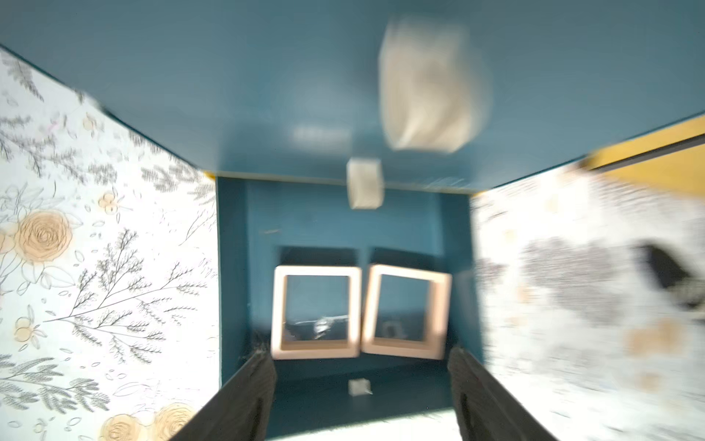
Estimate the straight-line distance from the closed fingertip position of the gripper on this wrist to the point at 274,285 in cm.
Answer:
14.5

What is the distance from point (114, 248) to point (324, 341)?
0.639 feet

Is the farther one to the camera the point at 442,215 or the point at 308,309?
the point at 442,215

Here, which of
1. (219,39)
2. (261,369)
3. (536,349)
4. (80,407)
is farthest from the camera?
(536,349)

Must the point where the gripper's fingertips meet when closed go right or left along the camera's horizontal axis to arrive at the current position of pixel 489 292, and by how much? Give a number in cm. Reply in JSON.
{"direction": "right", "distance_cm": 13.6}

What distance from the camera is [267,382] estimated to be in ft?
0.291

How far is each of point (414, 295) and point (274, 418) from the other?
0.148m

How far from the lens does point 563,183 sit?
276 millimetres

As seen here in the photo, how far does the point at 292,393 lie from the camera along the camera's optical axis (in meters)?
0.209

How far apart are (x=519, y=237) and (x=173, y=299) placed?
1.109ft

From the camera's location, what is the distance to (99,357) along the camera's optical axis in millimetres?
201

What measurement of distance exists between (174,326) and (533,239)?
0.356m

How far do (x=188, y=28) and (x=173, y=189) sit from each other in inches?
8.29

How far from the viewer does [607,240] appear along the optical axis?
0.278 m

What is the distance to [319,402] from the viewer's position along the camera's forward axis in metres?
0.200

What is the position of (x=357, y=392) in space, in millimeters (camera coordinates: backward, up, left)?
(-209, -135, 0)

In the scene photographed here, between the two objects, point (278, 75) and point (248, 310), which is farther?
point (248, 310)

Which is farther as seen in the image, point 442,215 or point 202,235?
point 442,215

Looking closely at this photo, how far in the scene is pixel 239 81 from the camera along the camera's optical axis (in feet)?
0.213

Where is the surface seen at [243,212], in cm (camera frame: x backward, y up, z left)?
(-21.7, 0.8, 10.0)

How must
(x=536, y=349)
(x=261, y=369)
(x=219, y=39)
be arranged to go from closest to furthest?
(x=219, y=39) < (x=261, y=369) < (x=536, y=349)

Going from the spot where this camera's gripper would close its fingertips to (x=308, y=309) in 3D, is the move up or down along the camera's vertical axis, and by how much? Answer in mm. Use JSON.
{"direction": "down", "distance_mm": 24}

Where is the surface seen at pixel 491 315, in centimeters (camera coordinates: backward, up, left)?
(-25.1, -8.8, -13.7)

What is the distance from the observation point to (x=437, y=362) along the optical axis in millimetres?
239

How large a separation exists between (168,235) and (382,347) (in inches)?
8.32

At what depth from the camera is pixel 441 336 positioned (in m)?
0.238

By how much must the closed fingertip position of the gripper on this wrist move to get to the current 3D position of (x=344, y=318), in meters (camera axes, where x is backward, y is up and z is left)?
(-0.135, -0.033, 0.012)
